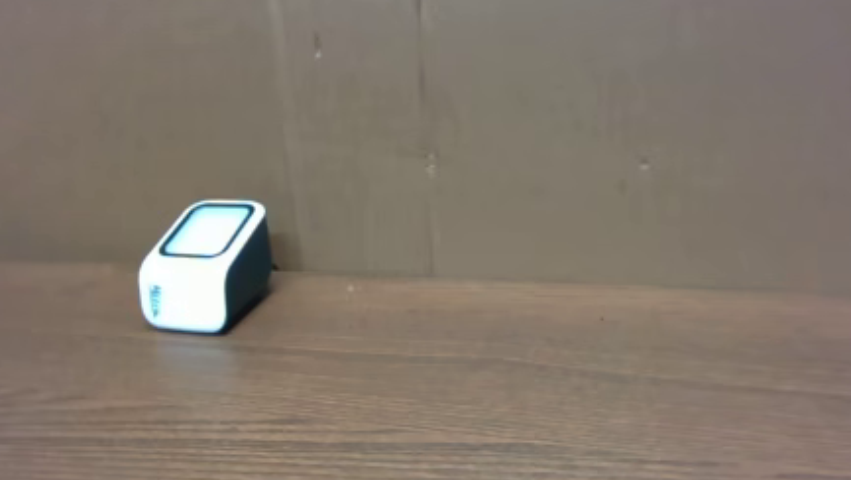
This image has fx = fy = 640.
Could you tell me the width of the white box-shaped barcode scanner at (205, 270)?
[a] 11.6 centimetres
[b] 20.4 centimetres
[a]
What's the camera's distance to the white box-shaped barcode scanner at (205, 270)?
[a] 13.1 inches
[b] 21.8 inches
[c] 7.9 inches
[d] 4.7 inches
[b]
